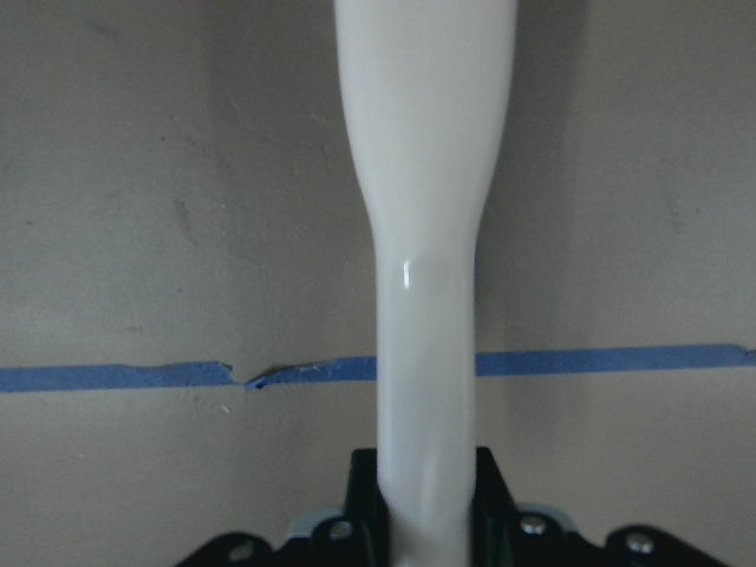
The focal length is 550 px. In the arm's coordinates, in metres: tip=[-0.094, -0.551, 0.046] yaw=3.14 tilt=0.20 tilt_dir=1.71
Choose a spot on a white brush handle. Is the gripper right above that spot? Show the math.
White brush handle: at (423, 64)
Where the gripper would land: (408, 401)
Gap right in the picture ≈ -0.002 m
Gap up in the picture ≈ 0.114 m
Picture right, in the arm's axes = (cos(yaw), sin(yaw)) = (cos(3.14), sin(3.14)) = (-1.000, 0.002)
Picture up, in the arm's axes = (-sin(yaw), cos(yaw)) = (-0.002, -1.000)
Move = gap right × picture right + gap up × picture up = -0.002 × (-1.000, 0.002) + 0.114 × (-0.002, -1.000) = (0.002, -0.114) m
Target = tip + move = (-0.094, -0.551) + (0.002, -0.114) = (-0.092, -0.665) m
Length of the move = √(0.002² + (-0.114)²) = 0.114 m
Lined up (within 0.02 m)? 0.114 ≥ 0.02, so no
